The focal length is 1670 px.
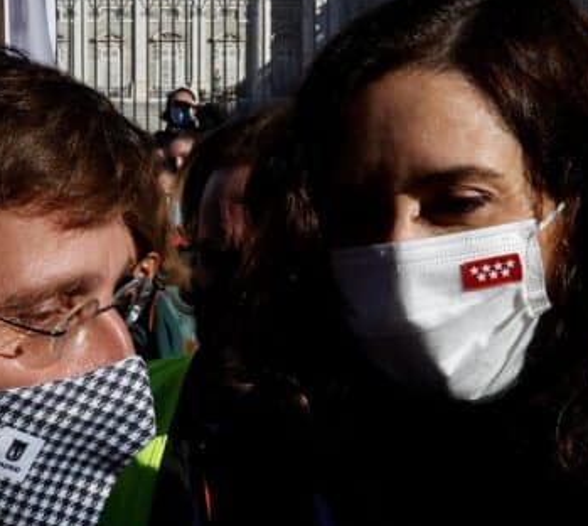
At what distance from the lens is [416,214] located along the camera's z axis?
6.94 feet

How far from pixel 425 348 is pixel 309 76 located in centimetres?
41

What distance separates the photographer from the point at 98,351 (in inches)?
75.9

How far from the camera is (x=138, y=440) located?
6.33 ft

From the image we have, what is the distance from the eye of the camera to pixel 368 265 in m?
2.15

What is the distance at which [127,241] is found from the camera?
1.98 metres

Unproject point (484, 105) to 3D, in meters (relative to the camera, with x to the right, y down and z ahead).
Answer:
(0.24, -0.19, 2.09)

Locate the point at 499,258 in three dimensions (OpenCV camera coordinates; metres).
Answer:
(0.25, -0.01, 2.07)

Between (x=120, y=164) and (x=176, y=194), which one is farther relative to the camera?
(x=176, y=194)

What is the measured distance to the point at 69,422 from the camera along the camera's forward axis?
1880 mm

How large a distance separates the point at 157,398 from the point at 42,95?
731 millimetres

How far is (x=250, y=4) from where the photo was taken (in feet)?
69.6

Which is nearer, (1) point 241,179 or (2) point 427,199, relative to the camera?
(2) point 427,199

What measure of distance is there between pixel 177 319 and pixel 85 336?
3.55 m

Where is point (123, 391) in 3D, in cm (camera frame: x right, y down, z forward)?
(-20, 15, 191)

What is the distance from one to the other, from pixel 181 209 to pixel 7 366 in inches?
142

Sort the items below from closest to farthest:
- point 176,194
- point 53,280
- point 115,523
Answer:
point 53,280
point 115,523
point 176,194

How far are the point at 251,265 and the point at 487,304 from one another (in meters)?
0.41

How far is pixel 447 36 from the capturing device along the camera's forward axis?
6.99 feet

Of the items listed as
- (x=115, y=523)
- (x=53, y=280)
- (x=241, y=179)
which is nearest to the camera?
(x=53, y=280)

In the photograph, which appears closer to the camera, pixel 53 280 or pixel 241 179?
pixel 53 280

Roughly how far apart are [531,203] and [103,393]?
1.96 feet

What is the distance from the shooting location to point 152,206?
6.70 feet
